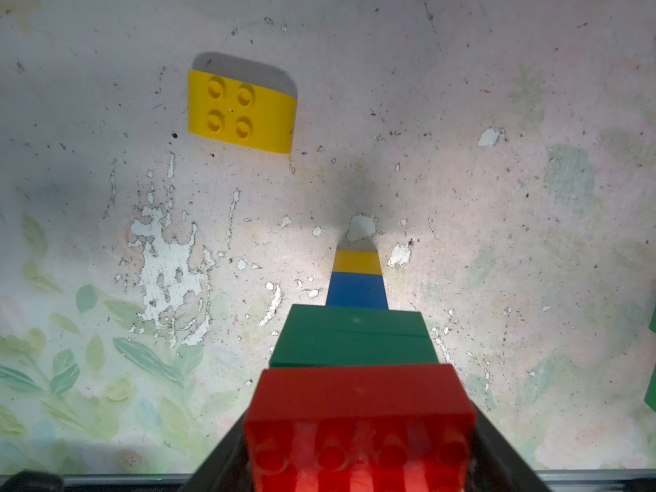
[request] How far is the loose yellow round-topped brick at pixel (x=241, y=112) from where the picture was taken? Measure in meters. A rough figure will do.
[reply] 0.17
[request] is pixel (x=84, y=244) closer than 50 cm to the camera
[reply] Yes.
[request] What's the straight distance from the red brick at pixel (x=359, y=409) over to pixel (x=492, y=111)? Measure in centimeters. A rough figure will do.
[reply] 19
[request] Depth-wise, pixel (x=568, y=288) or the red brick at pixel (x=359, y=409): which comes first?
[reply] red brick at pixel (x=359, y=409)
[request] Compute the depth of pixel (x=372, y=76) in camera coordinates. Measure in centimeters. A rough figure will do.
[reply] 17
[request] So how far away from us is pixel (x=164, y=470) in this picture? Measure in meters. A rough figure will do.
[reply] 0.30
